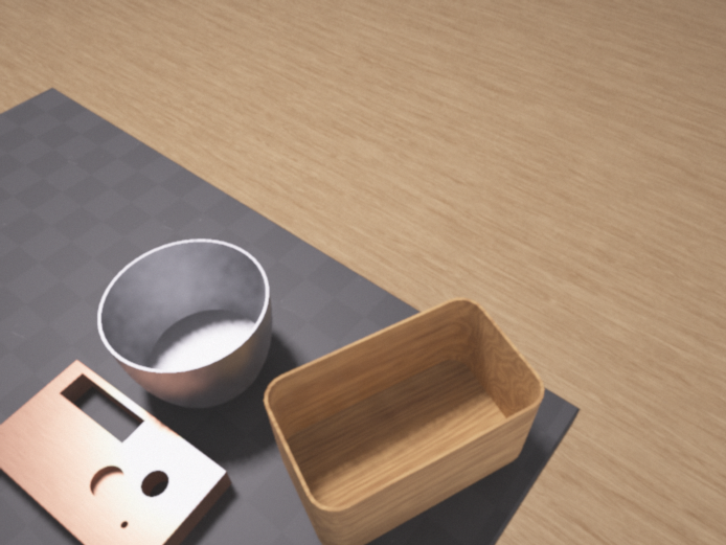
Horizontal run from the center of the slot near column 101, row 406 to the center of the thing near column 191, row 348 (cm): 8.5cm
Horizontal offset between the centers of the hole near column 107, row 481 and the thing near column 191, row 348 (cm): 12.0cm
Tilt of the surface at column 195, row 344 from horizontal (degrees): 0°
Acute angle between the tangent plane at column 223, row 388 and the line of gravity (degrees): 10°
